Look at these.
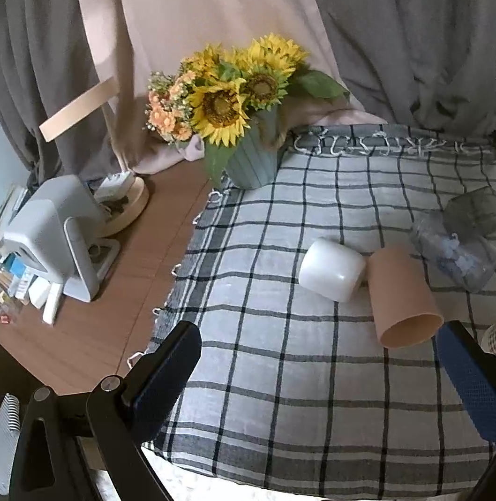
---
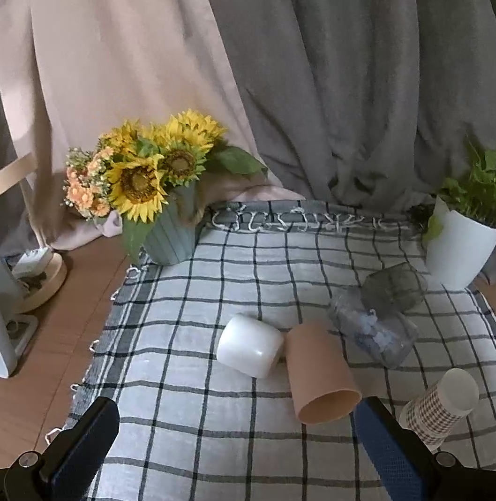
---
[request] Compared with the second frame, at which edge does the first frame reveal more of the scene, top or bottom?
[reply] bottom
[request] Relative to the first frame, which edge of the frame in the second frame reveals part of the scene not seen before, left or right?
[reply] right
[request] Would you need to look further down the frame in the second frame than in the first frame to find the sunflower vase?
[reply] yes
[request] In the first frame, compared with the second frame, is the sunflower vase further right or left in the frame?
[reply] right
